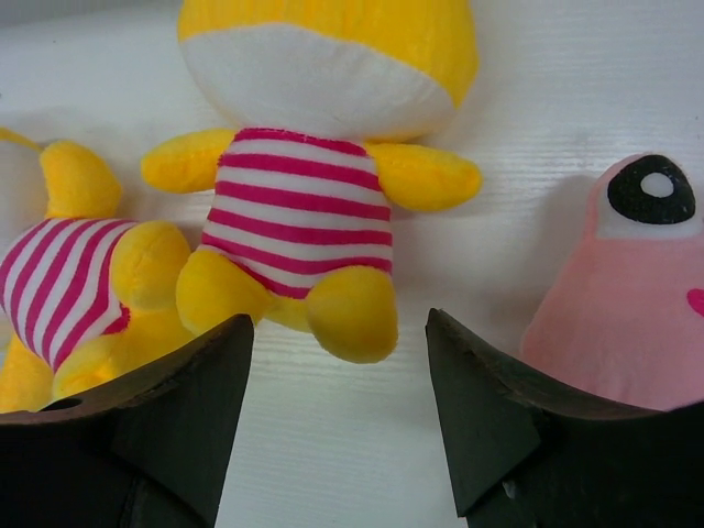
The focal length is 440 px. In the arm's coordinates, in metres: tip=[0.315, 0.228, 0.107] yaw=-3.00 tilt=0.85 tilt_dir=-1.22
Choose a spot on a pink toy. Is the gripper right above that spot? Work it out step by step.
Pink toy: pixel (617, 329)
Where the gripper would land: (343, 320)
Gap right in the image ≈ 0.088 m
Gap up in the image ≈ 0.000 m
Image right, in the arm's axes = (cos(yaw), sin(yaw)) = (cos(-3.00), sin(-3.00)) = (-0.990, -0.141)
Image up, in the arm's axes = (-sin(yaw), cos(yaw)) = (0.141, -0.990)
Move = gap right · image right + gap up · image up = 0.088 · (-0.990, -0.141) + 0.000 · (0.141, -0.990) = (-0.087, -0.012) m
Target = tip + move = (0.315, 0.228) + (-0.087, -0.012) = (0.228, 0.216) m
Distance to move = √((-0.087)² + (-0.012)²) = 0.088 m
Lined up (within 0.02 m)? 0.088 ≥ 0.02, so no
